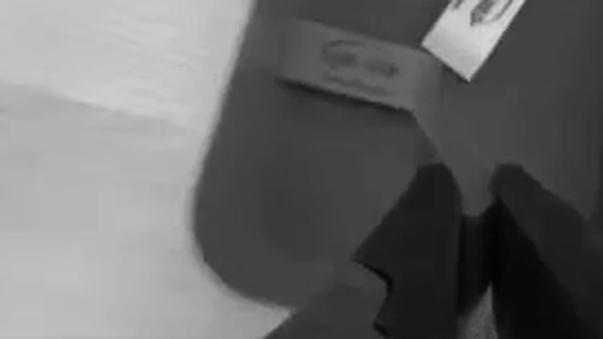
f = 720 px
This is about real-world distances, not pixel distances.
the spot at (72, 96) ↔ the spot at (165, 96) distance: 27 mm.
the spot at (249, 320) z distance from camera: 221 mm.
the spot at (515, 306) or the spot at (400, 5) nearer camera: The spot at (515, 306).
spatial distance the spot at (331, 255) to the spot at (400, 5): 86 mm.
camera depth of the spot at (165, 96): 228 mm.
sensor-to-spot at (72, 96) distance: 226 mm.
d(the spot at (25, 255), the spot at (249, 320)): 66 mm.
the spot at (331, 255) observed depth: 226 mm.
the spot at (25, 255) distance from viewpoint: 220 mm.
